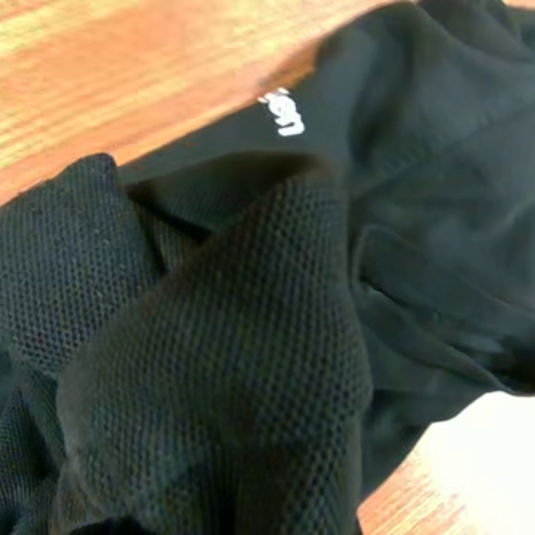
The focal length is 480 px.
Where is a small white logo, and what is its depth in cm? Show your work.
Location: (278, 101)
Edge pixels: (271, 92), (296, 135)
Size in the image = √((296 − 271)² + (135 − 92)²) = 50 px
True size ≈ 1.9 cm
Depth = focal length × true size / size in the image = 480 × 1.9 / 50 = 18.2 cm
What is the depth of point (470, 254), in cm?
21.6
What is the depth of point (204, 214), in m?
0.09
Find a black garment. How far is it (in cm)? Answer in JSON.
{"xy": [182, 347], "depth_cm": 7.1}
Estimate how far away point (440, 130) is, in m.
0.19
